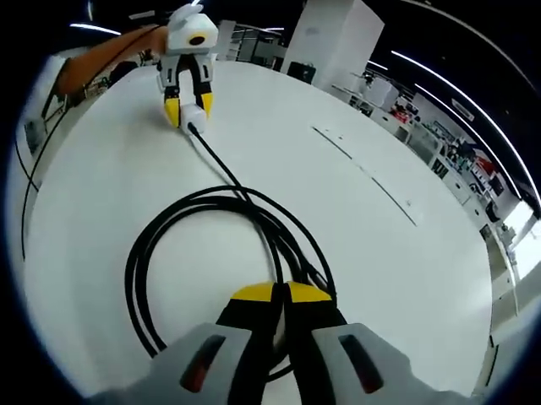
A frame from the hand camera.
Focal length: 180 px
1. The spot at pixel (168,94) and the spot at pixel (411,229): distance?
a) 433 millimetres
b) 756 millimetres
a
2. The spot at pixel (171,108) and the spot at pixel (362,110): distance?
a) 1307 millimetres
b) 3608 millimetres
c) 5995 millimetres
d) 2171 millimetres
b
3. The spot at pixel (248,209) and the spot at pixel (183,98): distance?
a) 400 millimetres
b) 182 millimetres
a
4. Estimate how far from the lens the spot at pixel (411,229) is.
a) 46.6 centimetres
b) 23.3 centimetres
b
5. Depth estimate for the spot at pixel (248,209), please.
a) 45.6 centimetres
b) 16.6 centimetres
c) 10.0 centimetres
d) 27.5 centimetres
b
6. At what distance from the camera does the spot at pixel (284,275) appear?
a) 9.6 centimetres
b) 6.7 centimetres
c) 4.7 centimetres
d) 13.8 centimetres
d
